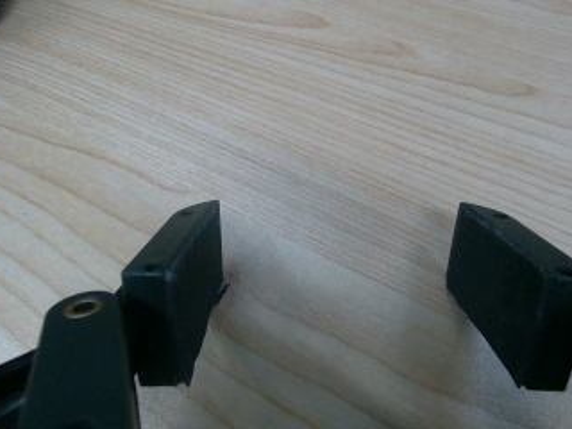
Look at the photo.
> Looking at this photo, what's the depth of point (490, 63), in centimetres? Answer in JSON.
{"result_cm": 14.4}
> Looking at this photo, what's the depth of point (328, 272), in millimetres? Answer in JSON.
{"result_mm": 106}
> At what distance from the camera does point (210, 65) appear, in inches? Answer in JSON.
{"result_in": 5.9}
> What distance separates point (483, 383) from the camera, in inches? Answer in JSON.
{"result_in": 3.6}
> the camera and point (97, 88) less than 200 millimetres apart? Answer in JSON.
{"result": true}
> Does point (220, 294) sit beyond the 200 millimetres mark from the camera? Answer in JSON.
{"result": false}
